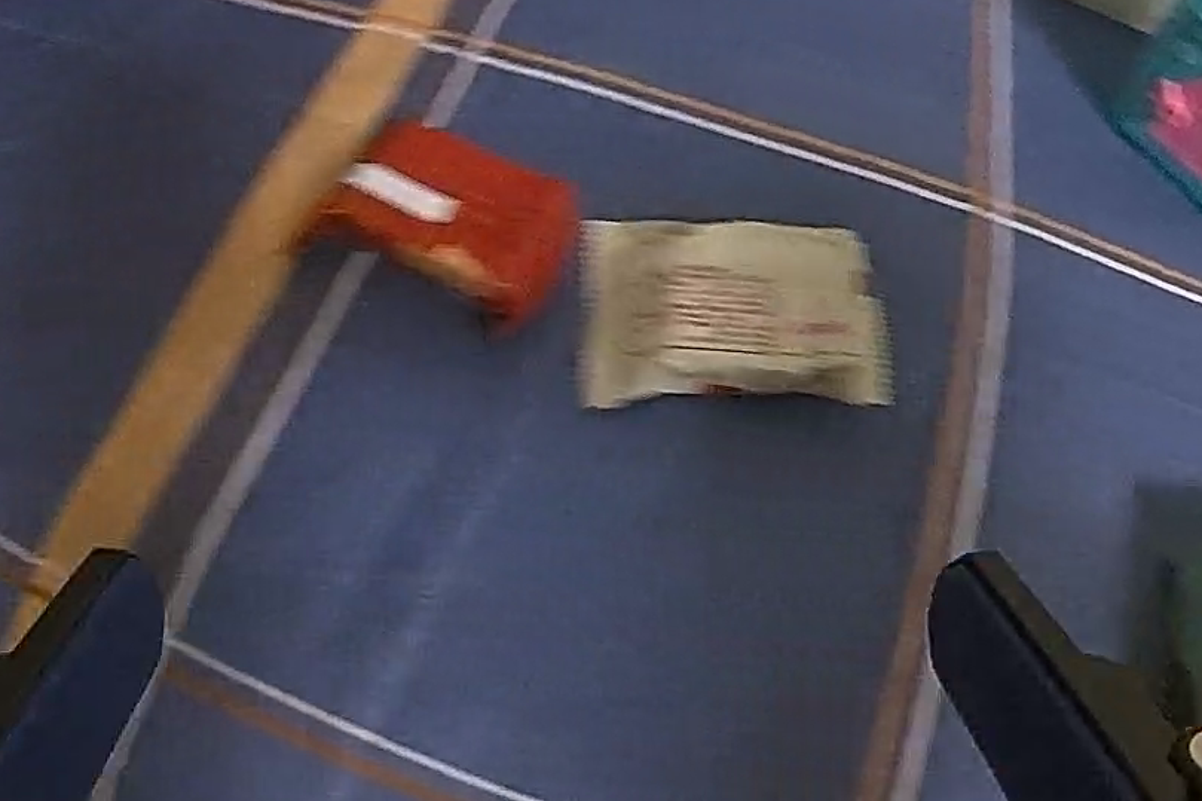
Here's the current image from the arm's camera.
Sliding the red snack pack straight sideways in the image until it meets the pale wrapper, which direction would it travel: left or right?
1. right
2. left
1

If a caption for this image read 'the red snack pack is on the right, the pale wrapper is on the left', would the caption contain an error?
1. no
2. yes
2

